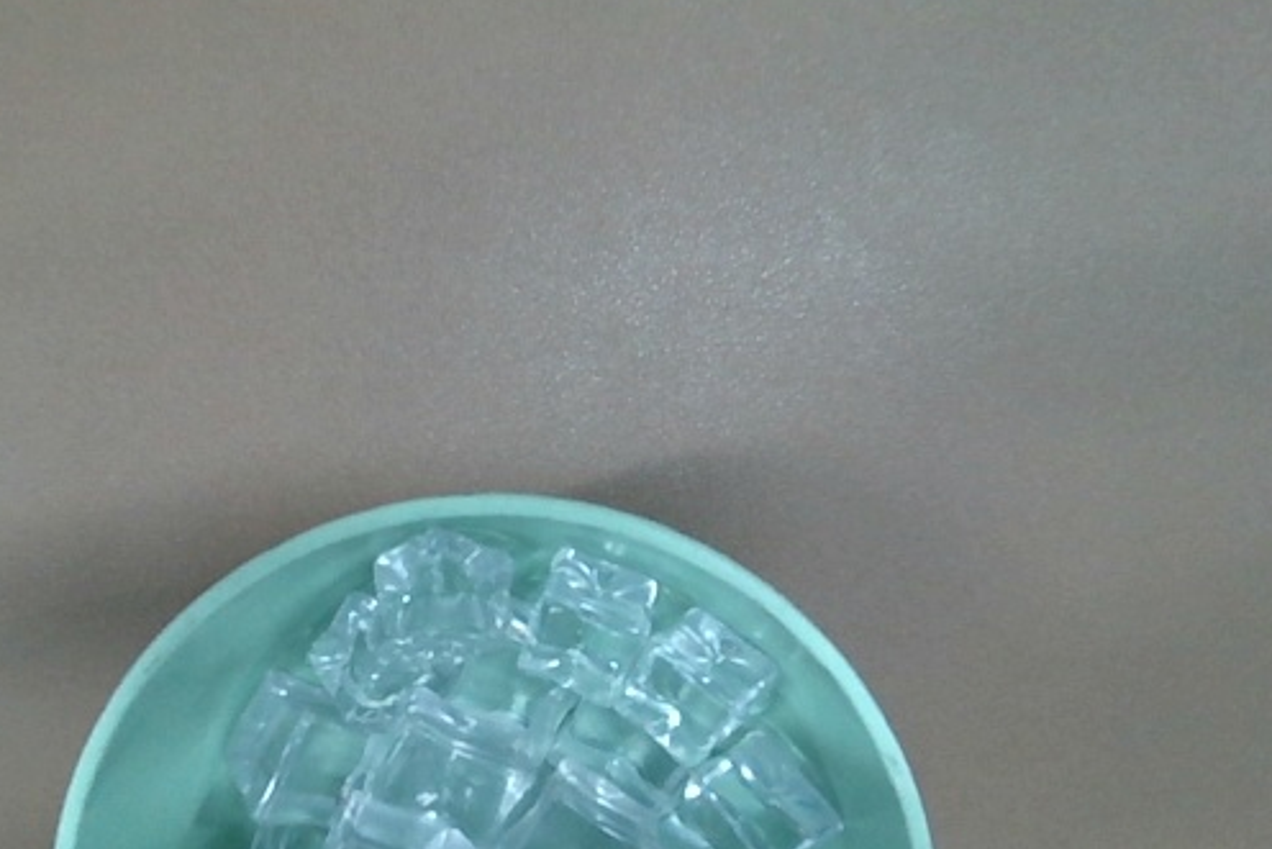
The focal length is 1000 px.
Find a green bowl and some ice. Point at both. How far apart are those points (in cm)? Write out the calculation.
Green bowl: pixel (152, 824), depth ≈ 16.6 cm
Ice: pixel (701, 680), depth ≈ 16.8 cm
Gap in the image plane ≈ 9.5 cm
Depth gap = 16.8 - 16.6 = 0.2 cm
Total distance = √(gap in the image plane² + depth gap²) = √(9.5² + 0.2²) = 9.5 cm
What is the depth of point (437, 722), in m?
0.174
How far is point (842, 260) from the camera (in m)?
0.188
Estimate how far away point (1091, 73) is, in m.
0.183
